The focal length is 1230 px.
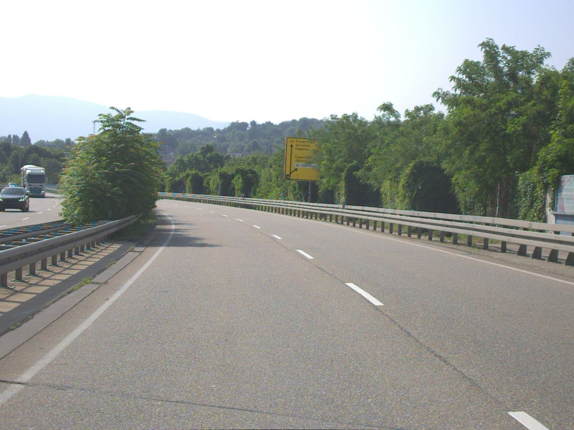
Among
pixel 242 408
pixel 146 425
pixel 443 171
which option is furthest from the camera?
pixel 443 171

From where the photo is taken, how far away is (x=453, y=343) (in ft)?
40.8

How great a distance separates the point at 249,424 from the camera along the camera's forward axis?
8.08 m

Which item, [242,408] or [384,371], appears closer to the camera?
[242,408]

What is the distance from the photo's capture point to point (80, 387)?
31.6 ft

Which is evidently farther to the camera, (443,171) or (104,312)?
(443,171)

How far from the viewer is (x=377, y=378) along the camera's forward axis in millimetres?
10053

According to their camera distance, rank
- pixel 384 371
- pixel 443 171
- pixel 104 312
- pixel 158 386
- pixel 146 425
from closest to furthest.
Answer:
1. pixel 146 425
2. pixel 158 386
3. pixel 384 371
4. pixel 104 312
5. pixel 443 171

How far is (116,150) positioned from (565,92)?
15608 millimetres

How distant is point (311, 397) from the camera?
360 inches

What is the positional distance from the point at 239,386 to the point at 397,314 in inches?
229

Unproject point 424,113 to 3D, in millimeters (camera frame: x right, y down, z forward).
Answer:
(7609, -5581, 67915)

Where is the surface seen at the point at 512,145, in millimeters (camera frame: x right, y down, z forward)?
(7896, -2415, 43223)

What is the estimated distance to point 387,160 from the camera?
68486mm

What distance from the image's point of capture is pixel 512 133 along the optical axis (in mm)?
43200

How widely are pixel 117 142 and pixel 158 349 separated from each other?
85.5 ft

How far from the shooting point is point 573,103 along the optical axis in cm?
3772

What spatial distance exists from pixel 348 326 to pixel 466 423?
571 cm

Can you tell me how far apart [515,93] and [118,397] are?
3735 cm

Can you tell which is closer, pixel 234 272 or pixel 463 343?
pixel 463 343

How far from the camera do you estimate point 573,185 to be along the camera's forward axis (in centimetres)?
3581

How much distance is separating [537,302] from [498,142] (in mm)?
27951

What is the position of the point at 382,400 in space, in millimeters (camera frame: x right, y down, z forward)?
(701, 1352, 9044)
